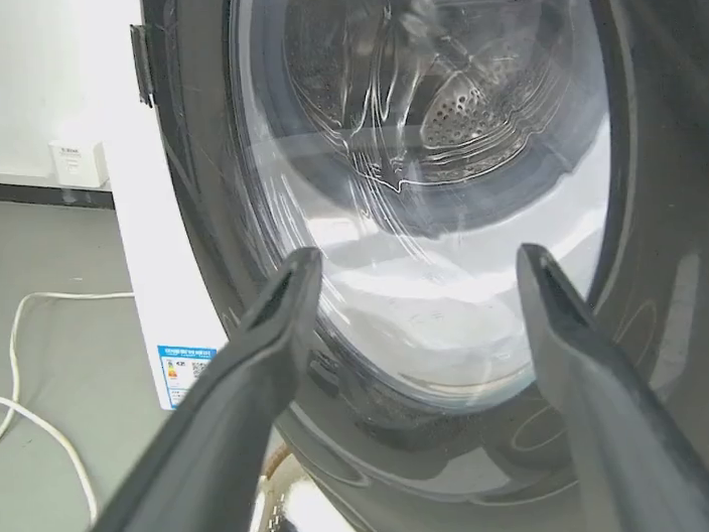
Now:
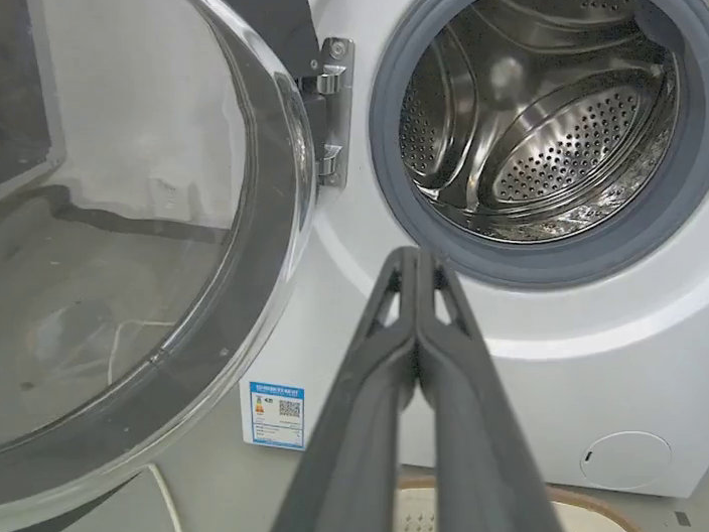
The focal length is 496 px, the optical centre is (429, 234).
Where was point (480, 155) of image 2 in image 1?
[404, 102]
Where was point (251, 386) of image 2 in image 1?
[159, 350]
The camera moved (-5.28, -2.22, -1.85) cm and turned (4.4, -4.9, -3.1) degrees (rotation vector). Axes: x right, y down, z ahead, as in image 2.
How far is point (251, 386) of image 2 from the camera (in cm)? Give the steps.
Same point in image 1: (159, 350)
Lens distortion: small
With the camera's turn undone = (159, 350) rotated by (-4.4, 4.9, 3.1) degrees = (200, 372)
Disparity in x = 200 - 251 = -51 px
Pixels from centre = 200 - 429 = -229 px
Depth = (focal length * move right - pixels from centre * move ahead) / disparity = (496 * (-5.28) - (-229) * (-1.85)) / (-51) = (-2618.88 - 423.65) / (-51) = -3042.53 / (-51) = 59.7 cm
